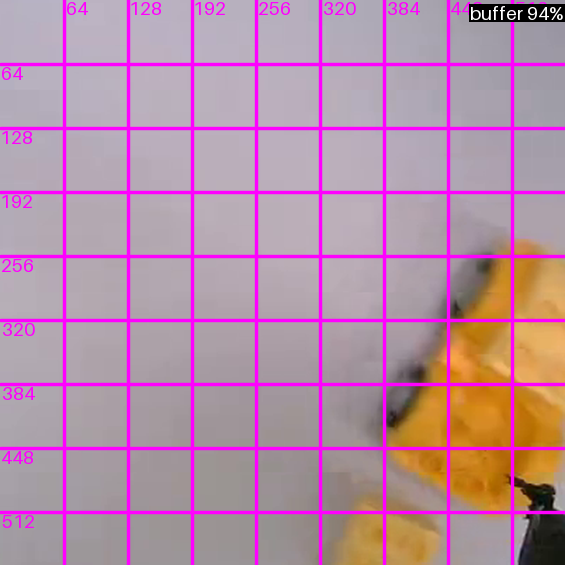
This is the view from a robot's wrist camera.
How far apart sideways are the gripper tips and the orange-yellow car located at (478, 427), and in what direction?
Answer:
8.2 centimeters to the right to line up with the orange-yellow car located at (478, 427).
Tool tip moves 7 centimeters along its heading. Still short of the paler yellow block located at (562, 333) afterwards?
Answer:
yes
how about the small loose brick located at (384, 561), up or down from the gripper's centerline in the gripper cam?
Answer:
Down, in the camera frame.
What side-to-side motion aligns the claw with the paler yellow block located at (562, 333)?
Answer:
It comes to 10.1 centimeters to the right.
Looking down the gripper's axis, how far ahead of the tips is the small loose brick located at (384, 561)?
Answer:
Roughly 8.0 centimeters.
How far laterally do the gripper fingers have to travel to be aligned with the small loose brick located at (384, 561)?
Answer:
About 5.0 centimeters to the right, I think.
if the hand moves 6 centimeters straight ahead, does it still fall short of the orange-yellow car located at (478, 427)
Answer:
yes
